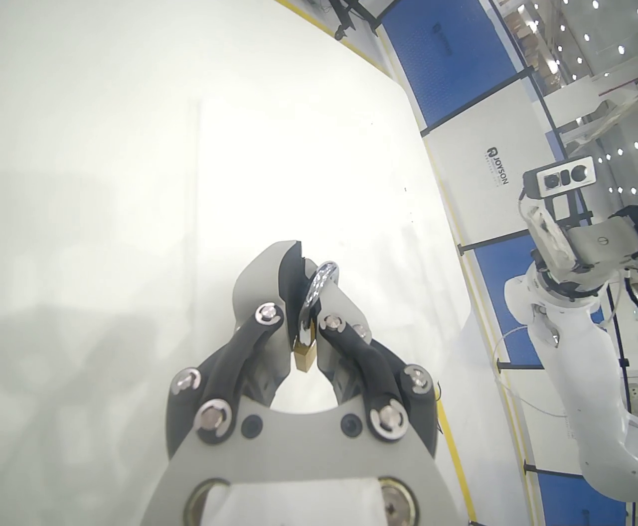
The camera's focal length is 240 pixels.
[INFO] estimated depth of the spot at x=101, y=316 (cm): 12.0
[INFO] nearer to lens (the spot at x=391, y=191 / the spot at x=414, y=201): spot at x=391, y=191
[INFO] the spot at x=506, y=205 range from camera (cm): 229.6
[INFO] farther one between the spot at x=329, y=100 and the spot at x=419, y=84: spot at x=419, y=84
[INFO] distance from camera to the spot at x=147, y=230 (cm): 14.3
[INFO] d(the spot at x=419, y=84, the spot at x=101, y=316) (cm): 344.5
